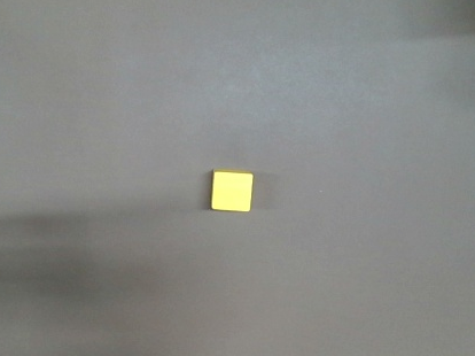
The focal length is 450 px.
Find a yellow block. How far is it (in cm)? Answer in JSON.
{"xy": [231, 190], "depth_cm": 57.2}
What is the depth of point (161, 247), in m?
0.64
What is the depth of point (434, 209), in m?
0.62
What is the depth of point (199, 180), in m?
0.61
